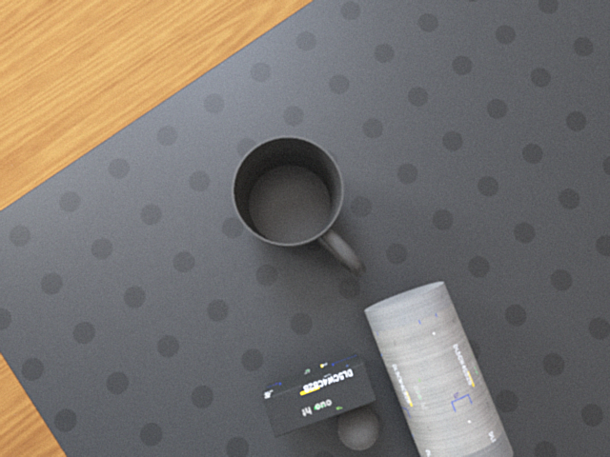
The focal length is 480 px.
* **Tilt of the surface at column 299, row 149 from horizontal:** 87°
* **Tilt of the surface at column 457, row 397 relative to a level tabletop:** 4°
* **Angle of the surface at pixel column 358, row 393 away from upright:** 90°
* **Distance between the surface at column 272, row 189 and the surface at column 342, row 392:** 160 millimetres
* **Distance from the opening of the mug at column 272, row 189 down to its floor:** 58 millimetres
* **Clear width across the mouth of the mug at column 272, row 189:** 72 millimetres
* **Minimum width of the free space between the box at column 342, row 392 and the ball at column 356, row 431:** 7 millimetres
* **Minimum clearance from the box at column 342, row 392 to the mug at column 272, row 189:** 57 millimetres
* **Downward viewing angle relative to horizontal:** 83°
